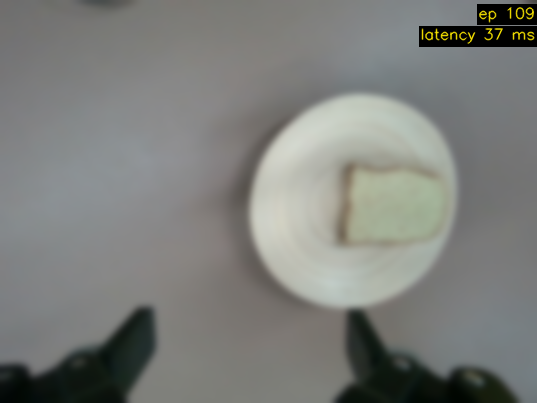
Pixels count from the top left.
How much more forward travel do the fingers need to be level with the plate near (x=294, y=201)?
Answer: roughly 30.6 cm
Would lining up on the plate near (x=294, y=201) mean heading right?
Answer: yes
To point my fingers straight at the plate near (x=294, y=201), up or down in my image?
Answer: up
